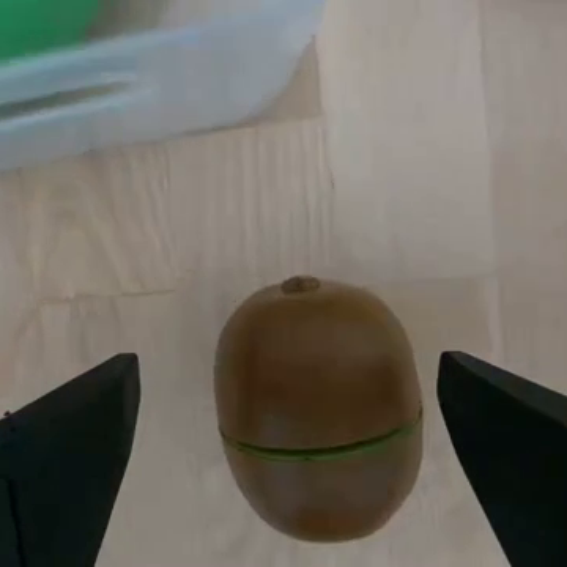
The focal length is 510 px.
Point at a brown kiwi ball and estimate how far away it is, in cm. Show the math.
Pixel: (318, 405)
Opposite edges: (217, 419), (421, 398)
Size in the image = √((421 − 217)² + (419 − 398)²) = 205 px
True size ≈ 4.8 cm
Distance = focal length × true size / size in the image = 510 × 4.8 / 205 = 11.9 cm
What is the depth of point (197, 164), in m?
0.15
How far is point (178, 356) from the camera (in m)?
0.16
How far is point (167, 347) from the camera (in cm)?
15.6
